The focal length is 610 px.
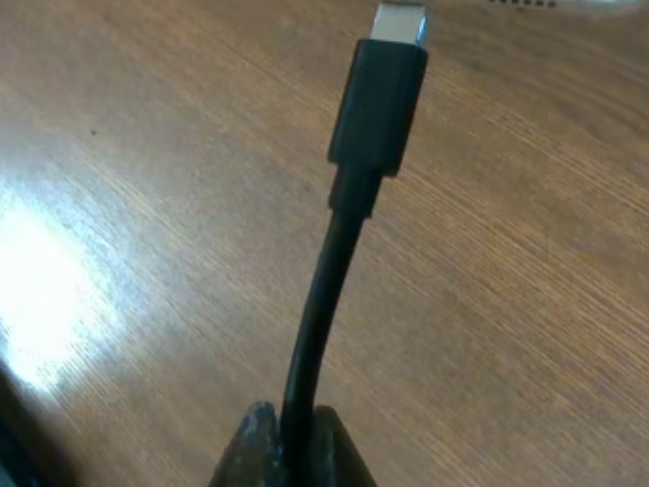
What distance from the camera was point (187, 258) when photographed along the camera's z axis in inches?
13.65

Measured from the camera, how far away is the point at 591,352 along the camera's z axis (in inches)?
10.84

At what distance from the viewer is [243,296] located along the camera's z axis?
0.331 meters

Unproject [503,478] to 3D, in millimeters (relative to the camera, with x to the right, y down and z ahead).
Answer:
(78, 103, 276)

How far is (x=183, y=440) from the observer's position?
12.75 inches

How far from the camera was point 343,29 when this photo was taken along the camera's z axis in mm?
348

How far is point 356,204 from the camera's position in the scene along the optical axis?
0.293 ft

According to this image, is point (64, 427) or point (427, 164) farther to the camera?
point (64, 427)

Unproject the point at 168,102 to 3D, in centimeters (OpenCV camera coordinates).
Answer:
(-9.8, -8.8, 37.4)

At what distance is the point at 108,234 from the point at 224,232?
3.11 inches

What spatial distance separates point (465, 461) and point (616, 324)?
0.296 feet

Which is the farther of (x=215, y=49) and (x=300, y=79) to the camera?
(x=215, y=49)

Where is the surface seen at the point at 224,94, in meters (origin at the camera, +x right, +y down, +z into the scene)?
(-0.060, -0.090, 0.362)

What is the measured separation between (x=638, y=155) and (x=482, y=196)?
7.3cm

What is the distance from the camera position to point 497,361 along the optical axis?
0.286 m

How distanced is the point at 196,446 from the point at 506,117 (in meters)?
0.232

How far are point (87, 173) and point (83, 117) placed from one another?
41mm

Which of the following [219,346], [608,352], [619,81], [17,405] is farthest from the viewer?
[17,405]

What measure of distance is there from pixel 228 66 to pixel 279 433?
31.7cm

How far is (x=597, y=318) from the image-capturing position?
0.911 ft

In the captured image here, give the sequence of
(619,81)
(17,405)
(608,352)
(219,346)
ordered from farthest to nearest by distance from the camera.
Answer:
(17,405) > (219,346) > (619,81) > (608,352)

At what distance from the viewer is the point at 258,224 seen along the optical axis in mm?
337

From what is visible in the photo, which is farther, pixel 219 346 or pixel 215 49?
pixel 215 49
